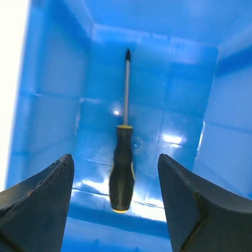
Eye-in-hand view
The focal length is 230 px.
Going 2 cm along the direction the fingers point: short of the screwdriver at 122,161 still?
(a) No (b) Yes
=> (b)
